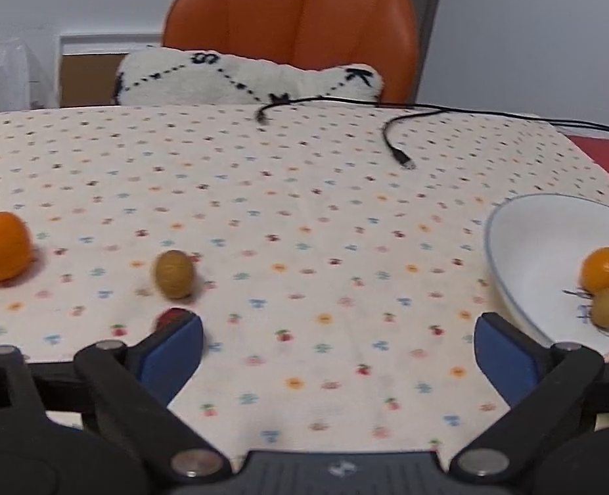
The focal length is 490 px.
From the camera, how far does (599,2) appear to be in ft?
3.059

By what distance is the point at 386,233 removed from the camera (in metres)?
0.345

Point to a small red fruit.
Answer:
(169, 317)

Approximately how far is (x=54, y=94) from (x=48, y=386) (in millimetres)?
1633

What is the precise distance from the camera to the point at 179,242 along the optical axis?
312 millimetres

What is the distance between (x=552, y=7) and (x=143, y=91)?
1.077 meters

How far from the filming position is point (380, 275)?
307 mm

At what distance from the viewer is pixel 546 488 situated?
5.3cm

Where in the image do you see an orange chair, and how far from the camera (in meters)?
[293,28], 0.875 meters

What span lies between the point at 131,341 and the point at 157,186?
0.155m

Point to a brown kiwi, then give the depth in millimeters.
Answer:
(175, 273), 262 millimeters

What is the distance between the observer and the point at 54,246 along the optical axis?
289 millimetres

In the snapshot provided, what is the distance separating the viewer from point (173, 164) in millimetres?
392

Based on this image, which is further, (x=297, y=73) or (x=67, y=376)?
(x=297, y=73)

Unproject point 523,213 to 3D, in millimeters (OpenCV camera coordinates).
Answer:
(158, -23, 329)

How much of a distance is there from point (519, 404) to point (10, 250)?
10.61 inches

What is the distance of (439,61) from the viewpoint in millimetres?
1678

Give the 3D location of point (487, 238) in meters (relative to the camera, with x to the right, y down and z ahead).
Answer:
(0.112, -0.005, 0.285)

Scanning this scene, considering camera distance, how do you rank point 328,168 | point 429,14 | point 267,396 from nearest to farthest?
point 267,396 → point 328,168 → point 429,14

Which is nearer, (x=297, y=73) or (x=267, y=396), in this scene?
(x=267, y=396)

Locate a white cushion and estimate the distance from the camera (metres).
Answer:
(248,85), 0.800 metres
